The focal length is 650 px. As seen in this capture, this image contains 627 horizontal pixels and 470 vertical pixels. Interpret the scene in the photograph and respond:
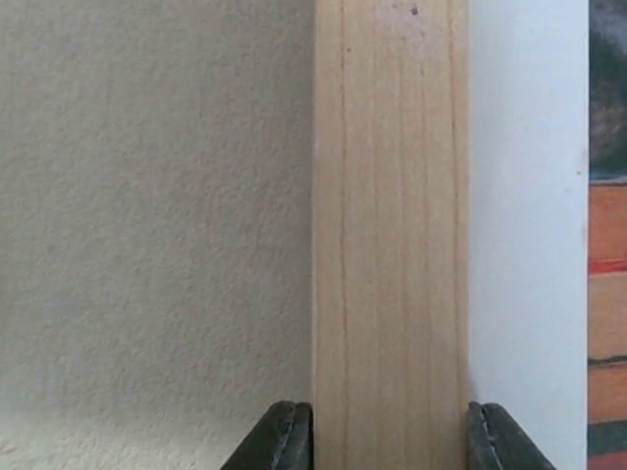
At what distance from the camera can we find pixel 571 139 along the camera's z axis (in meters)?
0.12

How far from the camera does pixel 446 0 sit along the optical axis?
87mm

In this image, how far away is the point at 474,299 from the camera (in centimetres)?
12.4

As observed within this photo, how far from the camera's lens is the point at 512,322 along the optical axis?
123mm

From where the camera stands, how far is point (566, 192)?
0.404 ft

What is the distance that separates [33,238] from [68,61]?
0.04m

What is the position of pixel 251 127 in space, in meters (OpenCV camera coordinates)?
(-0.012, -0.022, 0.131)

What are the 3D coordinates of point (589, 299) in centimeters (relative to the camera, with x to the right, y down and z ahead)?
(5.5, 1.3, 12.3)

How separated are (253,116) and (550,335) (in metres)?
0.07

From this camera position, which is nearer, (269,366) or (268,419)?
(268,419)

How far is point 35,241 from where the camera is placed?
133 mm

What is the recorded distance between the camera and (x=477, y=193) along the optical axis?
12.4cm

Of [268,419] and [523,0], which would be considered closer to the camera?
[268,419]

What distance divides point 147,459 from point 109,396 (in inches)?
0.57

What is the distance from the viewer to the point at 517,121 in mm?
124

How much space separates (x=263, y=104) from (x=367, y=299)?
5.9cm

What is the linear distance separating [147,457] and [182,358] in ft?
0.07

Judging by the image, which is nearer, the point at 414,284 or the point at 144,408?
the point at 414,284

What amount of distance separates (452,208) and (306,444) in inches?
1.41

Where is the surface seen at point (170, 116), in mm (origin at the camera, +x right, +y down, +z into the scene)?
(-28, -24, 132)

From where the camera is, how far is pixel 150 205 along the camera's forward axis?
0.13m
